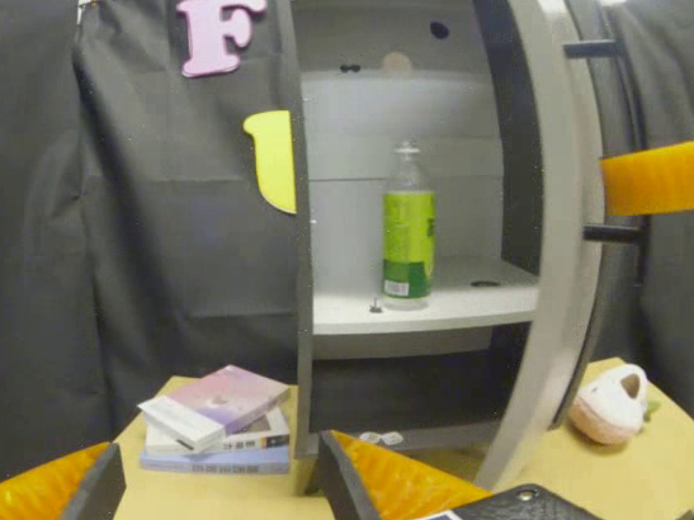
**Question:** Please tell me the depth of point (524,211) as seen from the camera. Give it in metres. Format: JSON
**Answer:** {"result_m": 0.672}

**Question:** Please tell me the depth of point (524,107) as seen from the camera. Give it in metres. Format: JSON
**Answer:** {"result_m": 0.608}

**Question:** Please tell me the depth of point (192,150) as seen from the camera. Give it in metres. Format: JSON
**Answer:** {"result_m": 1.007}

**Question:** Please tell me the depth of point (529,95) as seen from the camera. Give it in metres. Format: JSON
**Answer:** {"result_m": 0.579}

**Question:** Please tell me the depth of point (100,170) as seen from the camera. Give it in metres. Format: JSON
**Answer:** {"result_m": 0.953}

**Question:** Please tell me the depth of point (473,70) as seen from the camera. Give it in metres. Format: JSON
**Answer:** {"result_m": 0.709}

